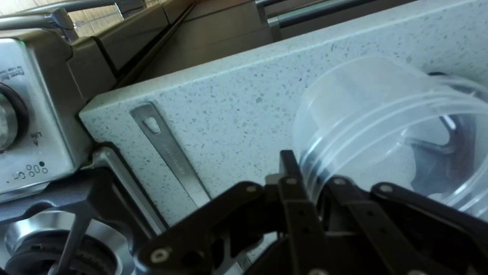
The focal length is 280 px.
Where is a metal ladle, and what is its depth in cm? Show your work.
Location: (171, 156)
Endpoints: (163, 160), (181, 148)
Span in pixels = √((181 - 163)² + (160 - 148)²) = 22 px
Real span ≈ 2.0 cm
Depth = focal length · real span / span in pixels = 280 · 2.0 / 22 = 25.5 cm
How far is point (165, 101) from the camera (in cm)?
22.4
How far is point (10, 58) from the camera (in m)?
0.20
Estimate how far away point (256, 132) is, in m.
0.24
